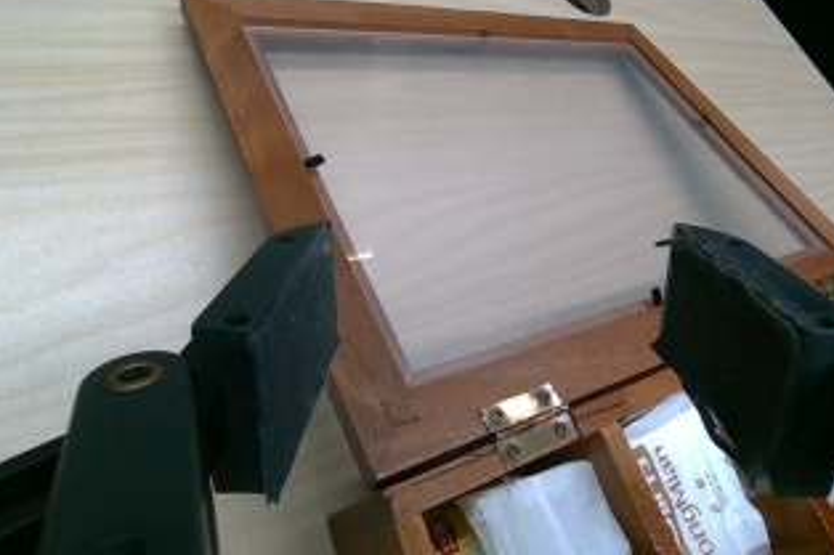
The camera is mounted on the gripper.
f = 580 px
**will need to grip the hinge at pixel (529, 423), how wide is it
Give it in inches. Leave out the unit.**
0.6

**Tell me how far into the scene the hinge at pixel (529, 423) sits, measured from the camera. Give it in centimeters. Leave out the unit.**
14.5

